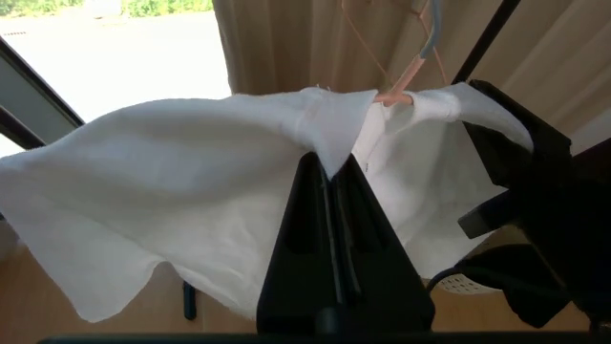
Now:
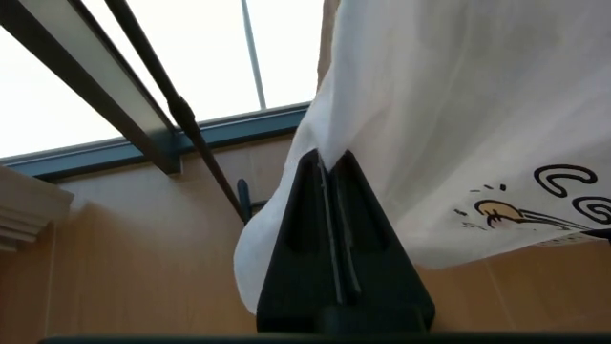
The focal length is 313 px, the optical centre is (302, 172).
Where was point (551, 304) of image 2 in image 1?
out of view
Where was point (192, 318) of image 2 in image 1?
out of view
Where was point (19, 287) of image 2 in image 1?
out of view
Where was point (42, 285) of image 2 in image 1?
out of view
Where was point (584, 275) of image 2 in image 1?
[506, 324]
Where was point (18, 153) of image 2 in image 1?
out of view
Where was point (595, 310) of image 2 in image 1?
out of view
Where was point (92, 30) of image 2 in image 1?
[38, 91]
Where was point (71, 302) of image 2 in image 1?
out of view
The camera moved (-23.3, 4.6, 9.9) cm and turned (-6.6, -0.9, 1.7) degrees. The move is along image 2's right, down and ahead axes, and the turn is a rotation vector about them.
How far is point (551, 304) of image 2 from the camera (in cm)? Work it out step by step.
In image 1: out of view, so can't triangulate
Estimated depth: about 117.1 cm
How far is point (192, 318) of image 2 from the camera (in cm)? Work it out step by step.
In image 1: out of view, so can't triangulate
Estimated depth: about 112.4 cm
